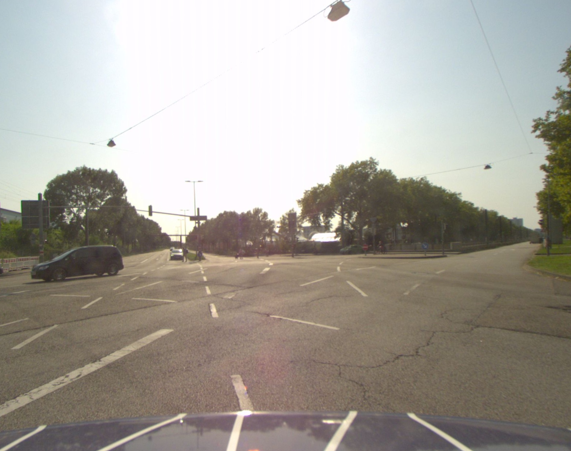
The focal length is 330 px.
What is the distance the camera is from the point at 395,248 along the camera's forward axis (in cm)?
4410

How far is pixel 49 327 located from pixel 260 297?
5.20 meters

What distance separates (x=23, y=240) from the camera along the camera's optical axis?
1347 inches

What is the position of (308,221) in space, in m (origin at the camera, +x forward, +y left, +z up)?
(64.82, -3.95, 0.57)

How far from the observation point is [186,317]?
6.97m

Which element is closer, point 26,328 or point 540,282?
point 26,328

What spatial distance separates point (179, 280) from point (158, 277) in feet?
6.68

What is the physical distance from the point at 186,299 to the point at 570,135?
28060 millimetres

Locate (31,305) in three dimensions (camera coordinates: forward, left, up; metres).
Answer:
(8.22, 7.08, -2.21)

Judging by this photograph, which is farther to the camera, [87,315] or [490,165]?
[490,165]

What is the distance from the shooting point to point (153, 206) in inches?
1355

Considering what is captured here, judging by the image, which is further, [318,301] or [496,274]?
[496,274]

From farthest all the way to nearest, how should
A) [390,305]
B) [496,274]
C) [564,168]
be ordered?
[564,168]
[496,274]
[390,305]

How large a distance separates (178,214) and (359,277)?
27356mm

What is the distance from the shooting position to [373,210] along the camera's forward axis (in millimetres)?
59939

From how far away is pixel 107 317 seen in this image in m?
6.94

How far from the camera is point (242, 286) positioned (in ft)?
38.0

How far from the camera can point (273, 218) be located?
70690 millimetres

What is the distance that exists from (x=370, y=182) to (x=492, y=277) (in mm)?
50785

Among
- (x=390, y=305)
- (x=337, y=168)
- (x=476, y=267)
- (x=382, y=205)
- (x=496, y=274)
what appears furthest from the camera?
(x=337, y=168)

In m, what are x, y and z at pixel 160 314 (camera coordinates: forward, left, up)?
(7.26, 2.94, -2.06)

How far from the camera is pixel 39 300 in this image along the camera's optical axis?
29.1 feet

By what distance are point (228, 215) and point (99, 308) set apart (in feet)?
185
